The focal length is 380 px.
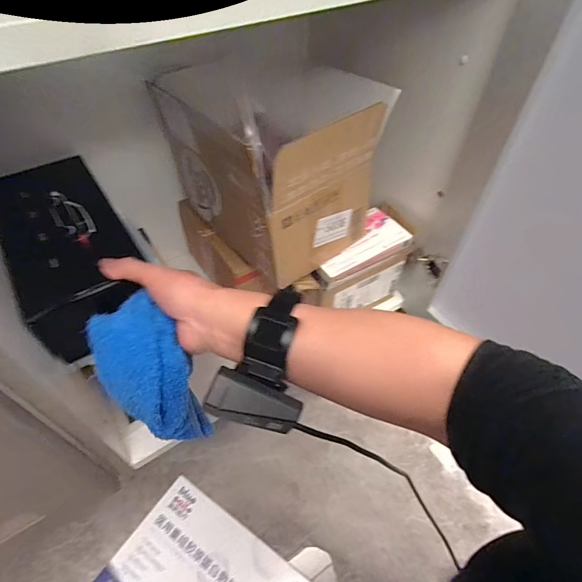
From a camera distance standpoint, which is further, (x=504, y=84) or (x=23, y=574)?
(x=23, y=574)

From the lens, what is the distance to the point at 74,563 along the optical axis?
0.523m

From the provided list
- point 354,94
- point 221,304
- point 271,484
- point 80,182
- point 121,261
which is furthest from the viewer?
point 271,484

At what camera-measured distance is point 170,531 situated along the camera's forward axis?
34.2cm

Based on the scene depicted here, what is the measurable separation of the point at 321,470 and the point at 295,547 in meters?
0.111

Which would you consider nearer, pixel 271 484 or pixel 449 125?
pixel 449 125

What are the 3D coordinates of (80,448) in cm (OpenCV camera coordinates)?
(-21.3, 15.9, 38.0)

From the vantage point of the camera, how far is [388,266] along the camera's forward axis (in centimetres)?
53.2

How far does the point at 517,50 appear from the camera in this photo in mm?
328

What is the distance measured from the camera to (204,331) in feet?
0.985

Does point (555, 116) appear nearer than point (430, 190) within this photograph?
Yes

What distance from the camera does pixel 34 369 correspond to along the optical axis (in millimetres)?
296

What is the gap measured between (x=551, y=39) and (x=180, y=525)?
0.520 metres

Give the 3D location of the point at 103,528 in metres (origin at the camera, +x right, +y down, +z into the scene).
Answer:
(-0.274, 0.346, 0.547)

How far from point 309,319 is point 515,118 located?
27.4 centimetres

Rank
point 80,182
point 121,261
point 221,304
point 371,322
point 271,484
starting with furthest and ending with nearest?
point 271,484, point 80,182, point 121,261, point 221,304, point 371,322

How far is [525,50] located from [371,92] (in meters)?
0.144

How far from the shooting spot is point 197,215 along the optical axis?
0.567 meters

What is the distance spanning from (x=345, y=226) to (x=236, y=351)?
0.246m

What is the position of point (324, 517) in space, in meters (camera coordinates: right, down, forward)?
(0.051, 0.343, 0.569)

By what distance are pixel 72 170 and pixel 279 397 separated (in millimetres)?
387

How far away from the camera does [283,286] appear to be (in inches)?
18.05

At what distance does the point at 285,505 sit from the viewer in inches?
22.67
